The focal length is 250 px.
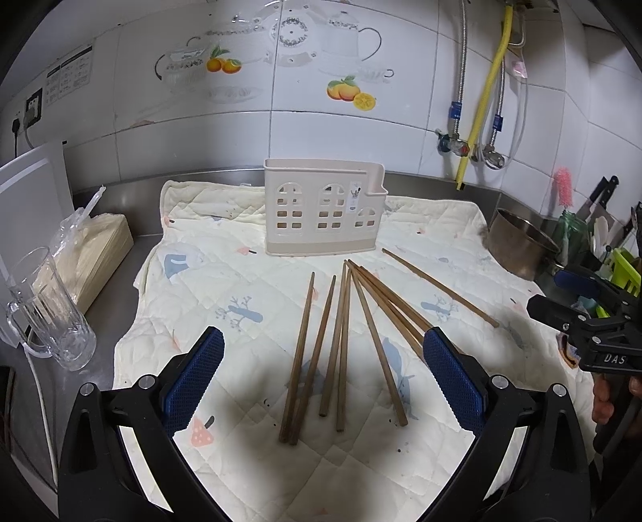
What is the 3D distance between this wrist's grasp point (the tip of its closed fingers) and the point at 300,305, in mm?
178

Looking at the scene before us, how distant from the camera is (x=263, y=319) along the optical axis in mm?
279

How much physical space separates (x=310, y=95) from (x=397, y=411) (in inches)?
19.24

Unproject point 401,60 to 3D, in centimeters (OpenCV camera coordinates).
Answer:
(15.7, -40.0, 35.8)

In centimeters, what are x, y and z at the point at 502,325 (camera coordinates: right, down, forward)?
(26.6, 9.8, 28.8)

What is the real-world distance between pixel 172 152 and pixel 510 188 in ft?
2.809

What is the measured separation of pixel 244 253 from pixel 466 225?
0.525 metres

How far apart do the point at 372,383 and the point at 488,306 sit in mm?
239

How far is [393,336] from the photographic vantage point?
0.894 ft

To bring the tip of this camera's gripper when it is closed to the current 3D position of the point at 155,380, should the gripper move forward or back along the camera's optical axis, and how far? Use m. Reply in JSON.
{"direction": "back", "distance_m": 0.069}

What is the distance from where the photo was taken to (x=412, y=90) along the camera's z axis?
0.399m

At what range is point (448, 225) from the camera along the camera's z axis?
53.8cm

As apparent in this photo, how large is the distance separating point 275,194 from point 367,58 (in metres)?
0.329

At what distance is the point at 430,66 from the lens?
0.368m

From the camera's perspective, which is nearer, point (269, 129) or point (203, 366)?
point (203, 366)

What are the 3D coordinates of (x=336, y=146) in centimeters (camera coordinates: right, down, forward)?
(2.5, -22.1, 44.8)

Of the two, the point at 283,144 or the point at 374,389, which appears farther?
the point at 283,144

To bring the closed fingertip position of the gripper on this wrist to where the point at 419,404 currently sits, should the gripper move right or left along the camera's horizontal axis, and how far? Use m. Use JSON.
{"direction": "right", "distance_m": 0.093}

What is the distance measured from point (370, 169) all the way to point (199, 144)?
31.9cm

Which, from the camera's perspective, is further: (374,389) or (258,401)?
(374,389)

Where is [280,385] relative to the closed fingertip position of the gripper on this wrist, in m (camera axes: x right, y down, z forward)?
(-0.040, 0.084, 0.079)

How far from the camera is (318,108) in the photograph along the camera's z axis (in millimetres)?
398

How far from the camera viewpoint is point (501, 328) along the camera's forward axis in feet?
0.924

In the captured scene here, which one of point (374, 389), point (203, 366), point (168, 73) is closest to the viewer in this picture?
point (203, 366)

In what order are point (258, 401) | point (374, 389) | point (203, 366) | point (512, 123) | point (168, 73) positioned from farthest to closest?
point (512, 123) > point (168, 73) > point (374, 389) > point (258, 401) > point (203, 366)

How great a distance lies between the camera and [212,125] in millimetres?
371

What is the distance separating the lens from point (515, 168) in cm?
51.4
